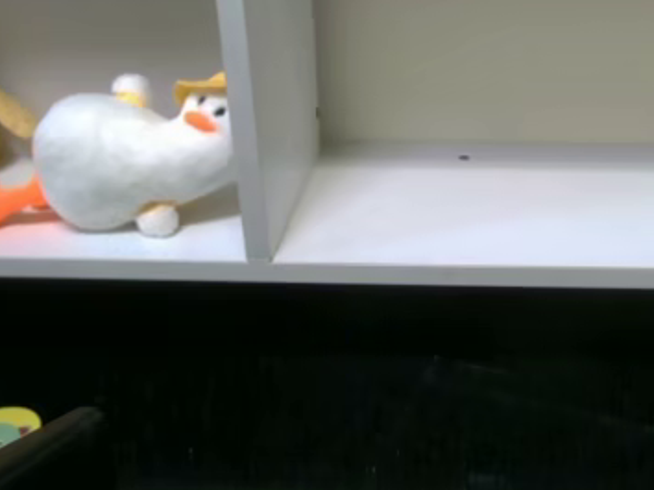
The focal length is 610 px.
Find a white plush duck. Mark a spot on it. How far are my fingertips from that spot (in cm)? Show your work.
Where the fingertips would meet: pixel (403, 425), depth ≈ 9.9 cm
White plush duck: pixel (128, 161), depth ≈ 31.5 cm
Ahead = object depth - fingertip depth = 31.5 - 9.9 = 21.6 cm
Right of the fingertips ≈ -14.3 cm
Down from the fingertips ≈ -7.1 cm
Straight-line distance = √(ahead² + right² + down²) = √(21.6² + (-14.3)² + (-7.1)²) = 26.9 cm
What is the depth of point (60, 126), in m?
0.32
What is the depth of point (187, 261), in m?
0.31
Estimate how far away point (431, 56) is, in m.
0.44
